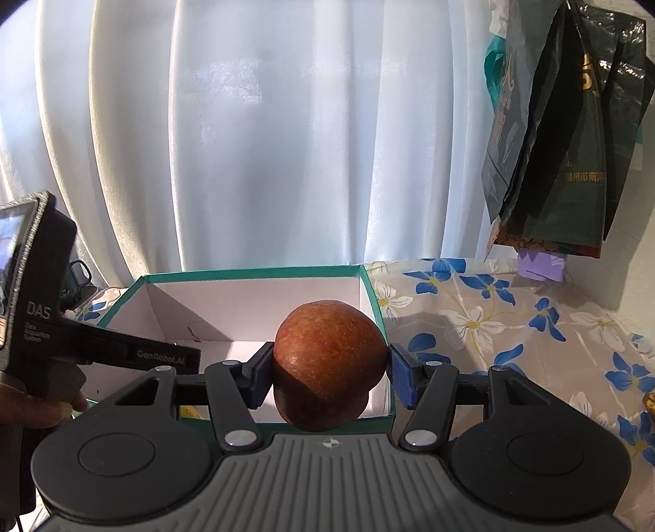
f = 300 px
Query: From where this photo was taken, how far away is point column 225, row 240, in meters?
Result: That's 0.51 m.
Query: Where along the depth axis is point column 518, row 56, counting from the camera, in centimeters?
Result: Point column 518, row 56 sits about 25 cm away.
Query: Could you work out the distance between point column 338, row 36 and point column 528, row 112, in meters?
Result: I get 0.31 m.
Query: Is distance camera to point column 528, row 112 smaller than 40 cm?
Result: Yes
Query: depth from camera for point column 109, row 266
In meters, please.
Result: Point column 109, row 266 sits about 0.52 m away.
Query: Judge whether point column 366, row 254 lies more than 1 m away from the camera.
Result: No
